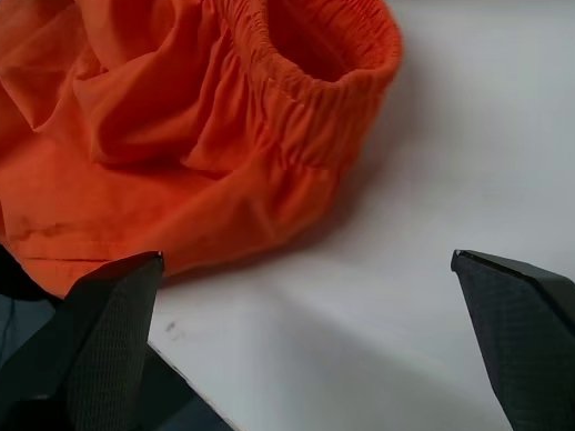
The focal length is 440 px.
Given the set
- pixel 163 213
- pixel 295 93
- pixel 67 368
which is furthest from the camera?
pixel 163 213

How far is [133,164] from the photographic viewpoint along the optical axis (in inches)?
6.30

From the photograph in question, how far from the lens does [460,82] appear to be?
14.3 centimetres

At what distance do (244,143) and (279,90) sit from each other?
2.9cm

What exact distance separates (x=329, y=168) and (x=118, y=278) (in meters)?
0.068

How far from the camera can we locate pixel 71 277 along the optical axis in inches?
5.43

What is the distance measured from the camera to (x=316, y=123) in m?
0.111

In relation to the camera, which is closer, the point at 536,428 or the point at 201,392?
the point at 536,428

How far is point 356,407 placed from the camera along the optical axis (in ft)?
0.400

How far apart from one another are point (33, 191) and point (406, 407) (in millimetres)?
151

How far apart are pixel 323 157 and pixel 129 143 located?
0.075 m

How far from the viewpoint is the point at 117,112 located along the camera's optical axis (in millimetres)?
148

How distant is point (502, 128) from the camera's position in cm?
13.4

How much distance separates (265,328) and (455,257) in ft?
0.215

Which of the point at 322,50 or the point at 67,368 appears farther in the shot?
the point at 322,50

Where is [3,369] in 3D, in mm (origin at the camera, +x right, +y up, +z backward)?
(-40, -22, -58)

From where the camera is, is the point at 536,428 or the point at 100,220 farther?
the point at 100,220

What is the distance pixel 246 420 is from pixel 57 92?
0.499 ft

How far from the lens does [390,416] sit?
11.7 cm

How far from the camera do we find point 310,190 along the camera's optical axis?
125 millimetres

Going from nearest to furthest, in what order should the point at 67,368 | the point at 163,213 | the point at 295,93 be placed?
the point at 67,368
the point at 295,93
the point at 163,213

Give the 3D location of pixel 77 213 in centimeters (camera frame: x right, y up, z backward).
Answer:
(-7.6, 0.1, -15.4)

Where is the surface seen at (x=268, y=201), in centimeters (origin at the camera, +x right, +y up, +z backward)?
(-0.6, 0.4, -12.5)
